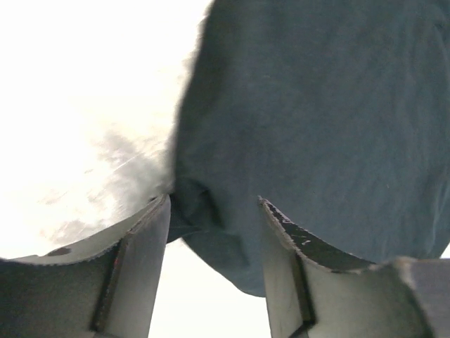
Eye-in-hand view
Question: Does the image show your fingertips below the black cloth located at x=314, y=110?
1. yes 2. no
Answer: 1.

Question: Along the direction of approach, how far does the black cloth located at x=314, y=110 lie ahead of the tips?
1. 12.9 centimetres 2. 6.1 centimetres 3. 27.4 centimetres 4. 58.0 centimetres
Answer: 1.

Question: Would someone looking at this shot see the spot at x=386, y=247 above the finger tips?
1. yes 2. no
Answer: 2.

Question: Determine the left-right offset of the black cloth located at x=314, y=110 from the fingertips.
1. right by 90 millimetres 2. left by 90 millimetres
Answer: 1.

